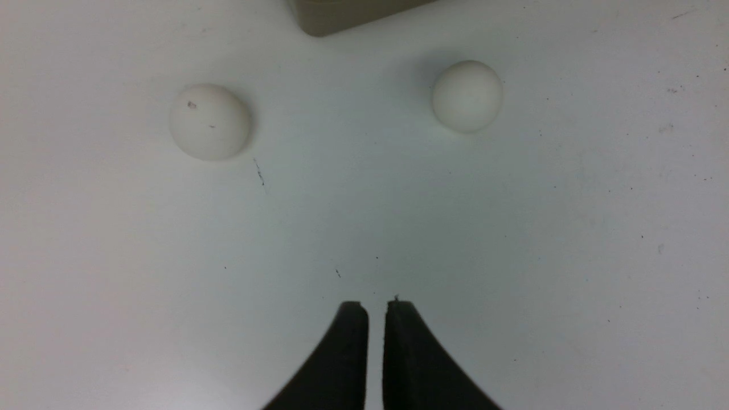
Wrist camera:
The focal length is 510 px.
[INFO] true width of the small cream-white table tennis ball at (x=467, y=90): 0.04 m
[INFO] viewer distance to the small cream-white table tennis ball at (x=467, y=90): 0.28 m
